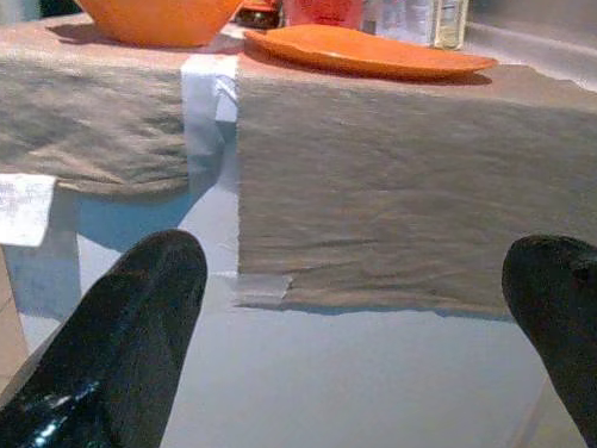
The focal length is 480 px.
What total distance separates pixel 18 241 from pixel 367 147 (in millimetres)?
275

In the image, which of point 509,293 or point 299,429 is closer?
point 509,293

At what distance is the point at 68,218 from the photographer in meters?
0.408

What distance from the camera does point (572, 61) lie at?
51.4 centimetres

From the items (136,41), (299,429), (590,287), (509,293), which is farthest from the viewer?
(299,429)

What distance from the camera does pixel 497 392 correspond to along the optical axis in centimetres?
52.8

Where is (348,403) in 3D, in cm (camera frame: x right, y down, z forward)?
(5.6, 19.8, 53.0)

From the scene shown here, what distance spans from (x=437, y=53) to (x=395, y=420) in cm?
40.7

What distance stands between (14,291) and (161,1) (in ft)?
0.919

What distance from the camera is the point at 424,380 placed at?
1.697 ft

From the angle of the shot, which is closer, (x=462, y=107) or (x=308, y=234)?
(x=462, y=107)

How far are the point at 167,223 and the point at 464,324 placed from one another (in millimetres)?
305

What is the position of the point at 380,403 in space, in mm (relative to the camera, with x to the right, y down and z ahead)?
(92, 199, 531)

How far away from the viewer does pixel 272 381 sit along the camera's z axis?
1.673 feet

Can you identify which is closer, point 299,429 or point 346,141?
point 346,141

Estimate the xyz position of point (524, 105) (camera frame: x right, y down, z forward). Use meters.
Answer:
(0.176, -0.092, 0.367)

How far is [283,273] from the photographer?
17.44 inches

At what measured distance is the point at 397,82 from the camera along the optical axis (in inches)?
14.63

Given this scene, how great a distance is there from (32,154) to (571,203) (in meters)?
0.434

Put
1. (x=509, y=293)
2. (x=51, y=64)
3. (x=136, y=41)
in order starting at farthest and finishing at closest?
(x=136, y=41) → (x=51, y=64) → (x=509, y=293)

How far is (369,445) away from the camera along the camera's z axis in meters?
0.562

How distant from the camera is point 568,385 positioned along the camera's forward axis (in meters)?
0.082

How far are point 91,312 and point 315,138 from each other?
0.316m
